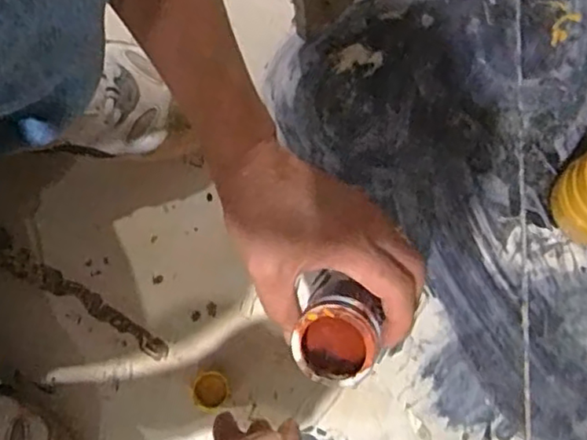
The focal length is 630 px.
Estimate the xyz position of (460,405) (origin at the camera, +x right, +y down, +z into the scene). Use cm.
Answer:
(13.2, 14.7, 49.9)

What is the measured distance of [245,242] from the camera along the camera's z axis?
38.8 cm

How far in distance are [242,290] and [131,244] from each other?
10.6cm

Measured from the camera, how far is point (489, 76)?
0.558 meters

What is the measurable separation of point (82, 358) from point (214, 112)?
263mm

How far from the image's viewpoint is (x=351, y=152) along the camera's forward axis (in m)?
0.551

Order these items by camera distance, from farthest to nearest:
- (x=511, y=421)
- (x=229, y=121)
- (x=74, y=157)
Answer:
(x=74, y=157) → (x=511, y=421) → (x=229, y=121)

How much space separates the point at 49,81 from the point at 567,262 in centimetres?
42.7

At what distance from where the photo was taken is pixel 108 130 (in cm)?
51.1

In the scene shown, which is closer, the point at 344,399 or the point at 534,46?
the point at 344,399

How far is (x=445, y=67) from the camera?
0.561 metres

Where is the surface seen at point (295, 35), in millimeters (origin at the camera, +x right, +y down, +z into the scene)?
(1, -166, 569)

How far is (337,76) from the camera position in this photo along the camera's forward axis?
0.565 meters

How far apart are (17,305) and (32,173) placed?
0.375 feet

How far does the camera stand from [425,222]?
53.3cm

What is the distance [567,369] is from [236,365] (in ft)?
0.865

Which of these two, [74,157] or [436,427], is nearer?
[436,427]

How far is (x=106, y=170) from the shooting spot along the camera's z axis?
550 mm

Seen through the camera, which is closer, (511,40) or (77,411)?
(77,411)

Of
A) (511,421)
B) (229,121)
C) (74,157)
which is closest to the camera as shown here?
(229,121)

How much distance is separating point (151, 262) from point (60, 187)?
10.5 centimetres

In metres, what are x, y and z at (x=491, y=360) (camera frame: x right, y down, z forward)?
(0.158, 0.112, 0.504)

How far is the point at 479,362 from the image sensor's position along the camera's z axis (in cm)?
50.4
